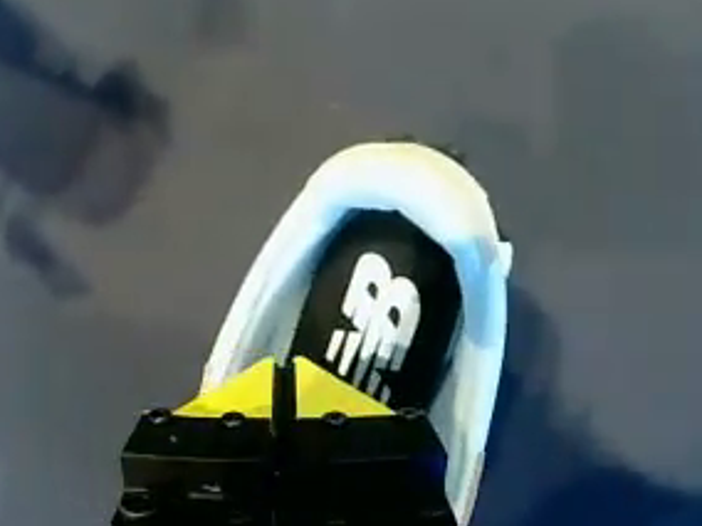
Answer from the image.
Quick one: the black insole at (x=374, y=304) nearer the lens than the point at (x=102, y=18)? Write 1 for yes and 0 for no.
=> 1
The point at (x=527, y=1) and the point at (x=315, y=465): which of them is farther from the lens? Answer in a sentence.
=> The point at (x=527, y=1) is the more distant one.
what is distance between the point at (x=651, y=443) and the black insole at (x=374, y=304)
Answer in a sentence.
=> I get 16.4 cm.
